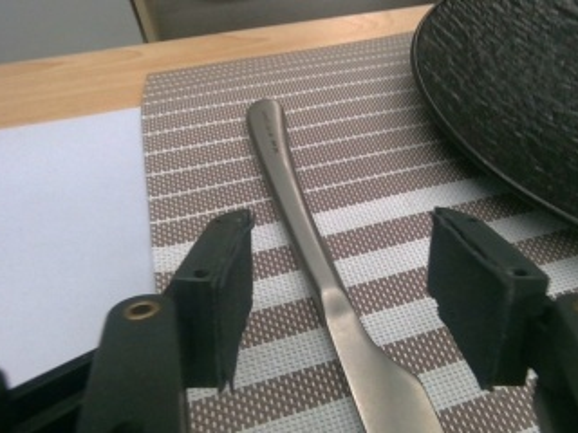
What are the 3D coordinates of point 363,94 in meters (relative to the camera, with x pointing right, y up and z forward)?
(0.039, 0.063, 0.201)

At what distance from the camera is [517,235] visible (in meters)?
0.146

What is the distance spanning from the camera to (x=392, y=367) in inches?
4.64

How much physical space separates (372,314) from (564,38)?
191mm

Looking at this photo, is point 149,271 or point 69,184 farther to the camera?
point 69,184

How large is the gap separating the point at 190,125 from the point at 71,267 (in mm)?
82

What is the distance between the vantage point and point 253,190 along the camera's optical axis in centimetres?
16.3

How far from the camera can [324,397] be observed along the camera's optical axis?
0.115 metres

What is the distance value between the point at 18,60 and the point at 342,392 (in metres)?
1.317

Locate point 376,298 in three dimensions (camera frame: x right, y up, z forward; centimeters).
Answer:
(3.0, -2.8, 13.3)

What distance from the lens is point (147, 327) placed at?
0.063m

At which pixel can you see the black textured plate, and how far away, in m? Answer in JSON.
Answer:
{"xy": [569, 109], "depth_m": 0.175}

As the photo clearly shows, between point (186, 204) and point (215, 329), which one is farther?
point (186, 204)

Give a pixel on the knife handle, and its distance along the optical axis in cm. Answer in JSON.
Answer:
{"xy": [298, 193], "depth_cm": 15.7}

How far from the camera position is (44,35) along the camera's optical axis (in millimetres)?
1057

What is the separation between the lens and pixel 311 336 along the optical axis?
12.6cm

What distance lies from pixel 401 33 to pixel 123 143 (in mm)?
183

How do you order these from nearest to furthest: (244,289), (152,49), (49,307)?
(244,289)
(49,307)
(152,49)

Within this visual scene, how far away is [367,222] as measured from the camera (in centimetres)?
15.2
